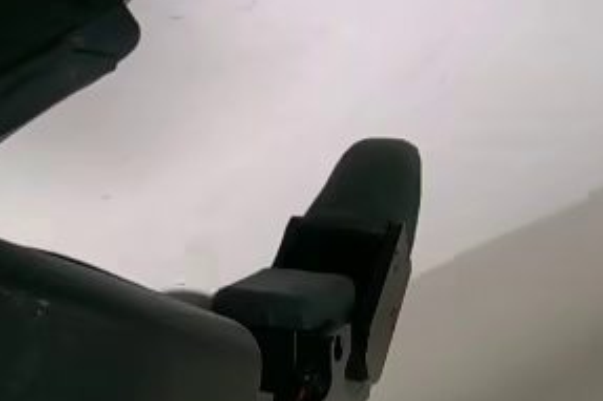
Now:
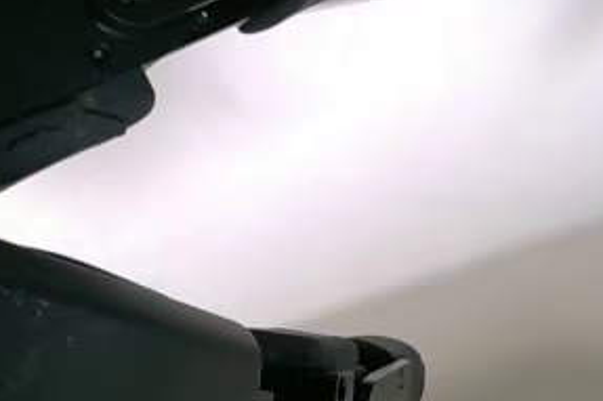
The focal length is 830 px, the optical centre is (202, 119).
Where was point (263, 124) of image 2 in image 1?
[291, 33]
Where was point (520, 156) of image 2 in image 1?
[573, 75]
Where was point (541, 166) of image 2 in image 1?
[597, 90]
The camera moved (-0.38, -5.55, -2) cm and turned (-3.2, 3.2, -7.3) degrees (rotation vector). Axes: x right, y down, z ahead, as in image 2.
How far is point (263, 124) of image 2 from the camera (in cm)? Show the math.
Match in image 1: (291, 33)
Lens distortion: small
Corrected for the turn = (291, 33) rotated by (3.2, -3.2, 7.3) degrees = (258, -4)
Parallax in y = -4 - 124 = -128 px
Pixels from centre = -4 - 119 = -123 px
Depth = (focal length * move down - pixels from centre * move ahead) / parallax = (830 * (-5.55) - (-123) * (-2)) / (-128) = (-4606.5 - 246) / (-128) = -4852.5 / (-128) = 37.9 cm
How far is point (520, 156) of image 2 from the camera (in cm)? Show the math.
Match in image 1: (573, 75)
Lens distortion: small
Corrected for the turn = (573, 75) rotated by (3.2, -3.2, 7.3) degrees = (525, 74)
Parallax in y = 74 - 156 = -82 px
Pixels from centre = 74 - 119 = -45 px
Depth = (focal length * move down - pixels from centre * move ahead) / parallax = (830 * (-5.55) - (-45) * (-2)) / (-82) = (-4606.5 - 90) / (-82) = -4696.5 / (-82) = 57.3 cm
